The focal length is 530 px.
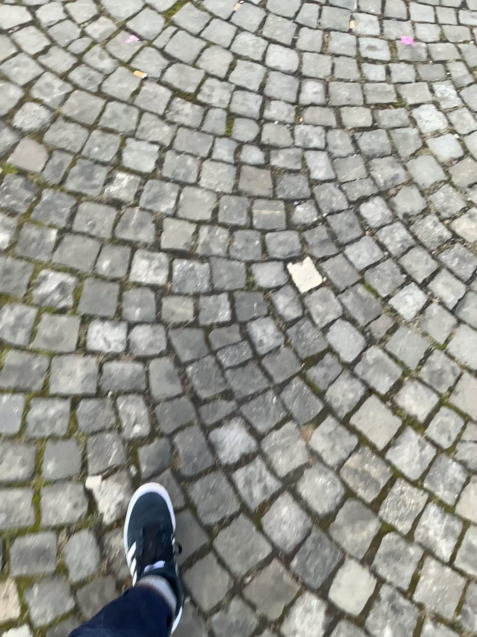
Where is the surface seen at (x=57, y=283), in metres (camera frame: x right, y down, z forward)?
(-0.43, -0.07, 1.26)

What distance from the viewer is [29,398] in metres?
1.16

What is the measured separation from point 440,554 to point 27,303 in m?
1.11

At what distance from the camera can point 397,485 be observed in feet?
4.03

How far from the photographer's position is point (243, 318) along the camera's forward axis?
4.29 feet

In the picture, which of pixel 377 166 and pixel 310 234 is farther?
pixel 377 166

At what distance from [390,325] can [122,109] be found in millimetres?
934

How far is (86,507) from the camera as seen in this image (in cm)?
112

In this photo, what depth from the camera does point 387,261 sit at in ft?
4.68

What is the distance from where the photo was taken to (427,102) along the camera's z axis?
1629mm

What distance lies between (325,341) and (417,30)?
1.12 m

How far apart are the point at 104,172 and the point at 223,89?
441 millimetres

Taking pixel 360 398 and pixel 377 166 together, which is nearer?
pixel 360 398

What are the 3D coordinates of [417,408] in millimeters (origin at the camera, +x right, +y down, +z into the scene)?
(441, 235, 1293)

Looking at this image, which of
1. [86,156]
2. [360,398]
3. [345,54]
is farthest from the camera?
[345,54]

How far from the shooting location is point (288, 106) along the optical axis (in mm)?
1551

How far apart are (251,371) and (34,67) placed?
3.39ft

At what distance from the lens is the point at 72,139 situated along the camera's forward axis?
140cm

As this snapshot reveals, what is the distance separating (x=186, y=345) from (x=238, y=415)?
206 mm

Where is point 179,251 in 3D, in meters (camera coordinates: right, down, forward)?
(-0.15, -0.15, 1.34)

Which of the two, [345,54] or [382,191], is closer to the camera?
[382,191]

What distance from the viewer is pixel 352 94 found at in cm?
160

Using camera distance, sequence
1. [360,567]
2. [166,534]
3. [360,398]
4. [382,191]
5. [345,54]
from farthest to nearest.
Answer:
[345,54] → [382,191] → [360,398] → [360,567] → [166,534]
